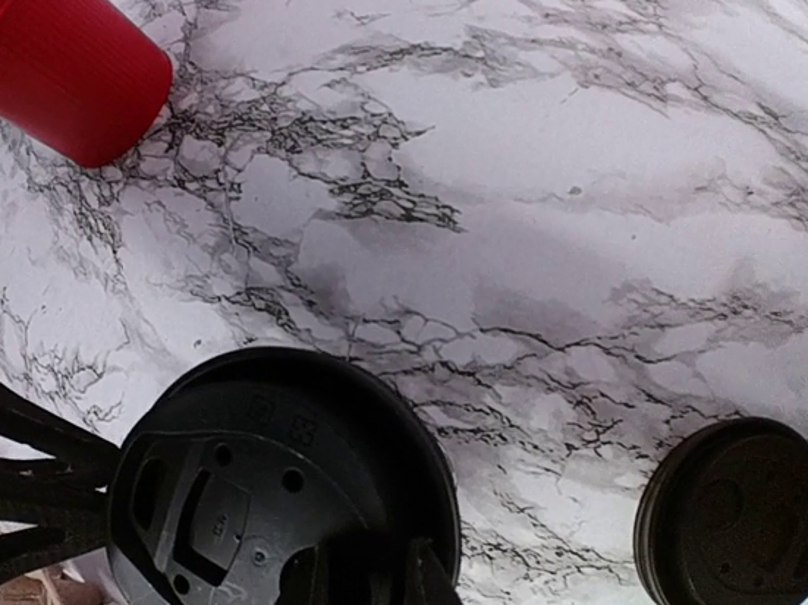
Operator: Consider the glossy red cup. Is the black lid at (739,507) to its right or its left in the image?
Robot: Right
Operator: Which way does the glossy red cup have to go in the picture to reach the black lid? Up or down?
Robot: Down
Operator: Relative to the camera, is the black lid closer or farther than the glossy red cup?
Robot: Closer
